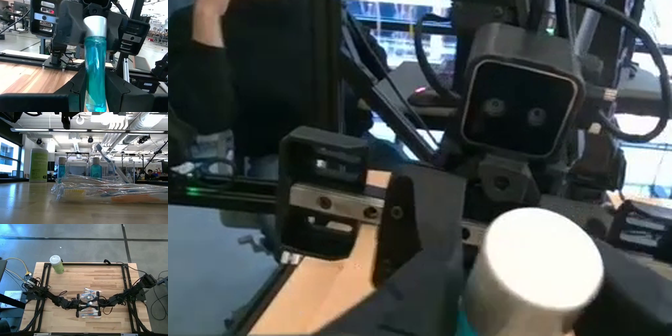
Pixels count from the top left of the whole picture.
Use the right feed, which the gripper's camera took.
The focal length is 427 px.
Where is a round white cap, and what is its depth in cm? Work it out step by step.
Pixel: (540, 267)
Edge pixels: (476, 263), (586, 304)
Size in the image = √((586 - 476)² + (304 - 263)²) = 117 px
True size ≈ 2.2 cm
Distance = focal length · true size / size in the image = 427 · 2.2 / 117 = 8.0 cm
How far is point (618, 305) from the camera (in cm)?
7.0
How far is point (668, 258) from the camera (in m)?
0.189
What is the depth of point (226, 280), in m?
1.647
